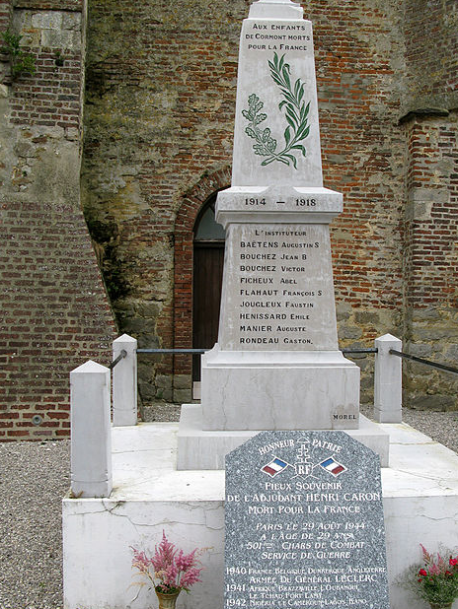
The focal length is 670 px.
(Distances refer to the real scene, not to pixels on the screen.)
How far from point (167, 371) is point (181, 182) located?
2.56m

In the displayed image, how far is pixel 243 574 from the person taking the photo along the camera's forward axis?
296 centimetres

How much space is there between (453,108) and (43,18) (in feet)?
17.2

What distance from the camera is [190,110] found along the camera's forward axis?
9.14 m

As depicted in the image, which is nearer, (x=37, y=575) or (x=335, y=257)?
(x=37, y=575)

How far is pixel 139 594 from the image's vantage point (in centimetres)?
340

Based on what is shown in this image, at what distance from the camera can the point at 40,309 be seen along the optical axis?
7.14 metres

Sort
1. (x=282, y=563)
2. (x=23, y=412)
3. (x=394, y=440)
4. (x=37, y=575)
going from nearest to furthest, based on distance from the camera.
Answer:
1. (x=282, y=563)
2. (x=37, y=575)
3. (x=394, y=440)
4. (x=23, y=412)

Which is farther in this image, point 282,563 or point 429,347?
point 429,347

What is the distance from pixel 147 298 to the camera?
9054 millimetres

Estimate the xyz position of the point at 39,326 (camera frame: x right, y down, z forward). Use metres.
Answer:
(-1.99, 0.23, 7.11)

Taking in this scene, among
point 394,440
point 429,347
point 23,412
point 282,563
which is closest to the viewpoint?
point 282,563

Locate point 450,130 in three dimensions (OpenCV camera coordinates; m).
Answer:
(2.99, -2.35, 8.93)

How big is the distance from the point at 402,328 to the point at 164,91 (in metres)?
4.63

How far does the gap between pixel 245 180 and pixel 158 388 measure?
5.07m

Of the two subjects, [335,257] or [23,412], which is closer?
[23,412]

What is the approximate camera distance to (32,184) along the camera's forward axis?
7.37 m

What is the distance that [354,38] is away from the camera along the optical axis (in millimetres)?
9301

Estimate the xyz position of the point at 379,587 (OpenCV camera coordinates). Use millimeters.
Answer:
(672, 1266, 2965)

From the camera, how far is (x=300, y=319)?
14.2 feet

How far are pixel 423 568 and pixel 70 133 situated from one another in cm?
590

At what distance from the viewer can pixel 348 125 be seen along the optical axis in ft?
30.5

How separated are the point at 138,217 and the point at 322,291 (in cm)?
518
